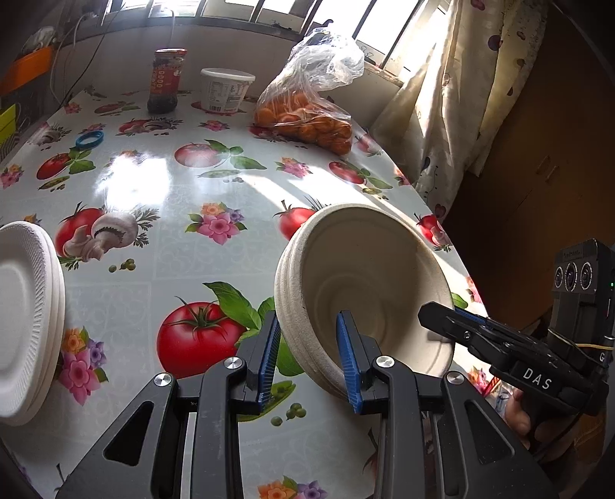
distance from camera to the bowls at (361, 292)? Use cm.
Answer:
18.4 centimetres
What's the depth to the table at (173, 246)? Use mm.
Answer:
186 millimetres
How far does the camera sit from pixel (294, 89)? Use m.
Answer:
0.371 metres
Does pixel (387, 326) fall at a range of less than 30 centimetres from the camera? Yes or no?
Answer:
Yes
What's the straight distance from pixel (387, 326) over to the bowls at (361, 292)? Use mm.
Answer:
36 millimetres
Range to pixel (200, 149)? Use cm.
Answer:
29.3 centimetres
